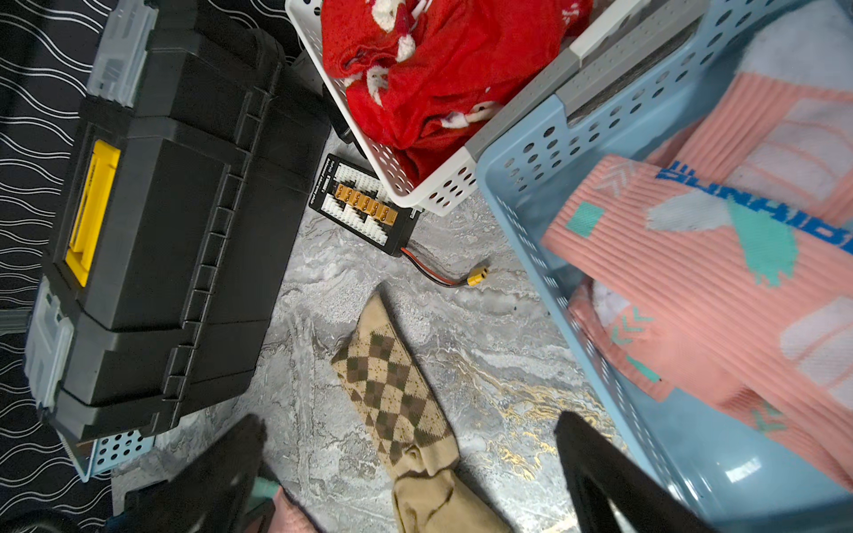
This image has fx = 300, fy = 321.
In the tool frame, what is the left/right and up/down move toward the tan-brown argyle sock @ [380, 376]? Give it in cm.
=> Left: 3.7 cm, then down: 14.8 cm.
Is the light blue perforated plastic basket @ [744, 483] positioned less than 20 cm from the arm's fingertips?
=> No.
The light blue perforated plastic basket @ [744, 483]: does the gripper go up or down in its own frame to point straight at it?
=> Down.
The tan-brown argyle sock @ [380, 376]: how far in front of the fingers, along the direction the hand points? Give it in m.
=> 0.163 m.
